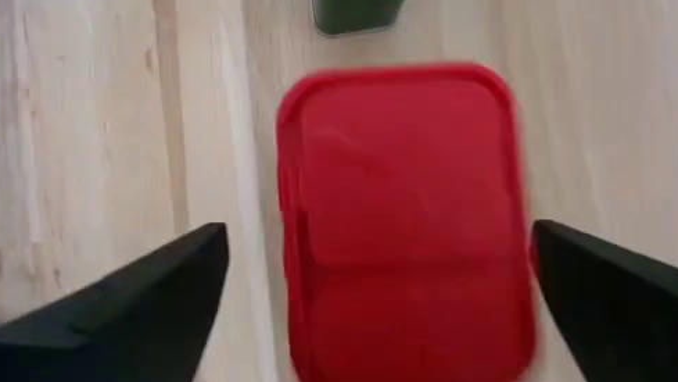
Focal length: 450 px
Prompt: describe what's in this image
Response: A blurry view down at a red container on a light wood surface, with black gripper fingers on either side and part of a dark green object at the top edge.

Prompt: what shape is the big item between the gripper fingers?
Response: rectangular with rounded corners

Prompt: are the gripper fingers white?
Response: no, they're black

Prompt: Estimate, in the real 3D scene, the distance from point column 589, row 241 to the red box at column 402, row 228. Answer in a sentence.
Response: That's roughly 43 millimeters.

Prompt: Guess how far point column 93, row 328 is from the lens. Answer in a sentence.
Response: The depth is 61 millimeters.

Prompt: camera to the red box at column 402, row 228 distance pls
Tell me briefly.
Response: 83 millimeters from the camera.

